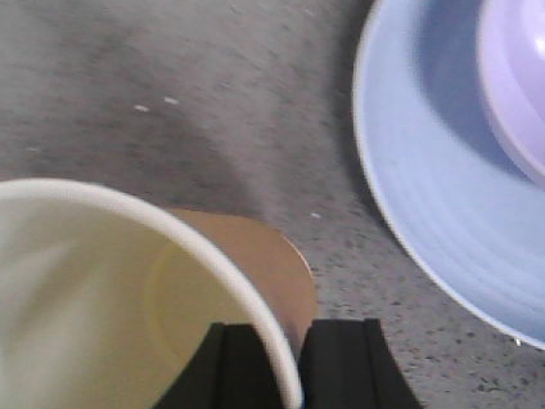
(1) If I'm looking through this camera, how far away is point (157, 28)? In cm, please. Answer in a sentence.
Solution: From the lens, point (157, 28) is about 32.7 centimetres away.
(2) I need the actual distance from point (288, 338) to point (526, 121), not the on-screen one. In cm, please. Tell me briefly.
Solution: Straight-line distance, point (288, 338) to point (526, 121): 22.0 centimetres.
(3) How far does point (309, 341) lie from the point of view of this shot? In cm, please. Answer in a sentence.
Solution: From the viewpoint of this photo, point (309, 341) is 10.2 centimetres away.
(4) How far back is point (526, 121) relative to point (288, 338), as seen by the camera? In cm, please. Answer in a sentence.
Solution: The distance from the camera to point (526, 121) minus the distance to point (288, 338) comes out to 18.0 centimetres.
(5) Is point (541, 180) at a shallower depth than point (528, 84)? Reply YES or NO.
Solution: YES
